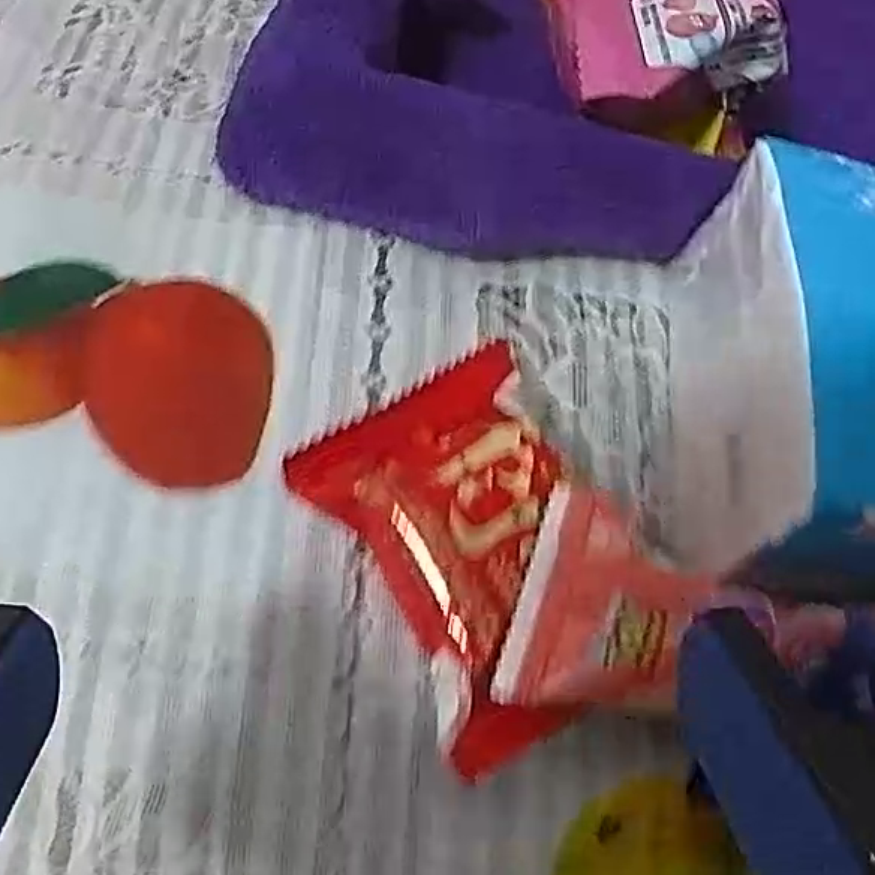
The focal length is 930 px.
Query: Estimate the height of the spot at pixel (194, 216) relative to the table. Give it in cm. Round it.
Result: 0 cm
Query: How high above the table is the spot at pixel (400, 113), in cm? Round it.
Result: 3 cm
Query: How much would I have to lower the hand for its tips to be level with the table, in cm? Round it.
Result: 4 cm
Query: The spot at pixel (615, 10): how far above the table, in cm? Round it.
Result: 6 cm
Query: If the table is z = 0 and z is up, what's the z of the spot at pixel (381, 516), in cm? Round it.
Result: 2 cm
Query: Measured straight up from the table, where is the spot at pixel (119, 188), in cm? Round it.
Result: 0 cm
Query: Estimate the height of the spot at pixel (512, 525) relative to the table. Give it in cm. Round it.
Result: 2 cm
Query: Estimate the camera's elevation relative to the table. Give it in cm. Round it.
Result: 17 cm
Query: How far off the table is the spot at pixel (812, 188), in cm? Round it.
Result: 6 cm
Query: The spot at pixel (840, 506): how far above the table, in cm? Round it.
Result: 5 cm
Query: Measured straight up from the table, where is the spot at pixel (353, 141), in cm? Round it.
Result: 2 cm
